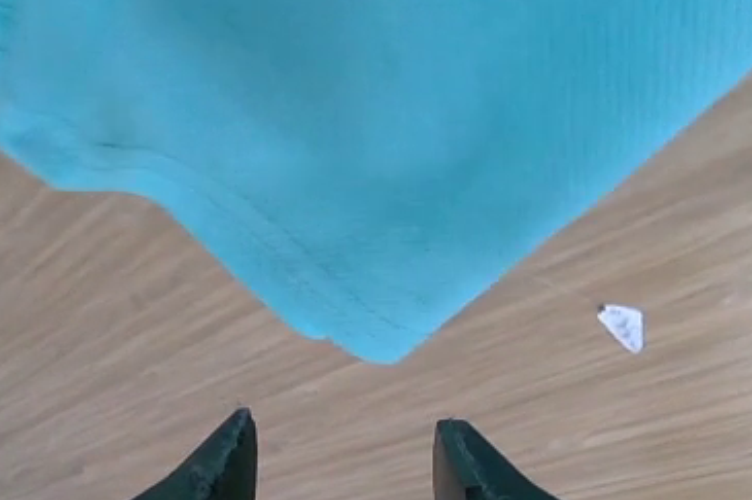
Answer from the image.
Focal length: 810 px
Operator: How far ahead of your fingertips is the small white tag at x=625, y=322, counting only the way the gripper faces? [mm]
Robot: 35 mm
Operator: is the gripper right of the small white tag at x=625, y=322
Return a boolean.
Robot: False
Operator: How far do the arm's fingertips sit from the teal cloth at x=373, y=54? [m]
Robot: 0.068 m
